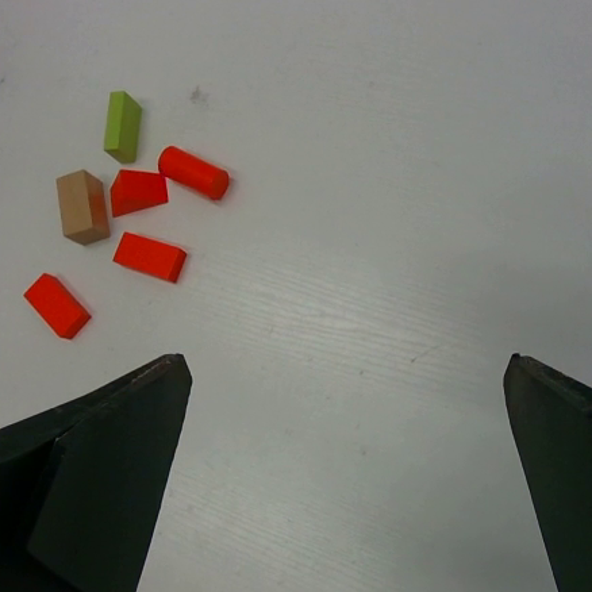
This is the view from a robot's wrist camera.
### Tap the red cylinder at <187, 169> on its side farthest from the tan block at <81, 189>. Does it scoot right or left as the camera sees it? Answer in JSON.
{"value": "left"}

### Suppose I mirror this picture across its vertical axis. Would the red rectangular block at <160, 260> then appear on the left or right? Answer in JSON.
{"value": "right"}

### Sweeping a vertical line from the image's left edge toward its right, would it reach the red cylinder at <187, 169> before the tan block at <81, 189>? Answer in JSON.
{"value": "no"}

